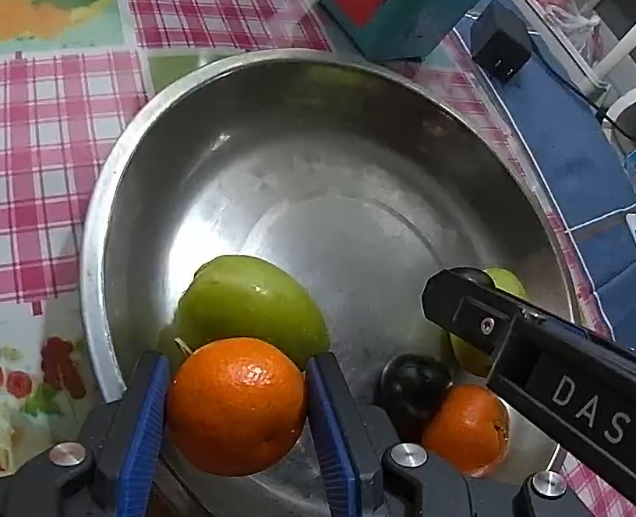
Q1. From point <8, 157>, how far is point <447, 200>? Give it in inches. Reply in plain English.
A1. They're about 8.7 in apart.

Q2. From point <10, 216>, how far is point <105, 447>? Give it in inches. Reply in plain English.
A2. They're about 5.0 in apart.

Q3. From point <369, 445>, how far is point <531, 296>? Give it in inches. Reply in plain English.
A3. They're about 7.8 in apart.

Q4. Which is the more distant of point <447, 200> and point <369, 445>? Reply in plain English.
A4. Point <447, 200>, it's more distant.

